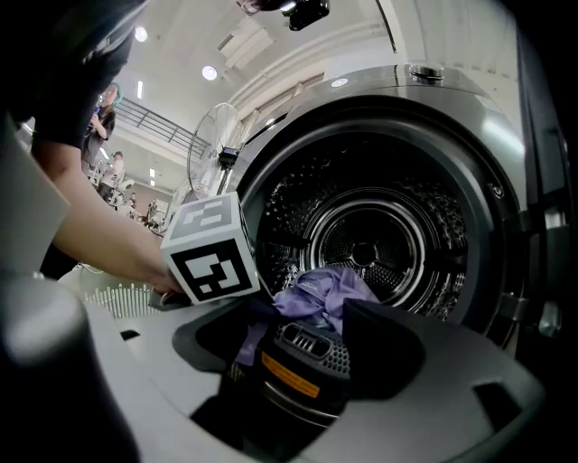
Relative to the camera, pixel <310, 338> sits at a depth of 0.156 metres.
Pixel <189, 244> appears at a camera distance of 0.082 metres.
When pixel <403, 221> and pixel <177, 156> are compared by distance to the camera, the closer is pixel <403, 221>.
The distance from the camera to pixel <303, 355> is 0.139 metres.
The depth of pixel <251, 280> is 0.111 metres.
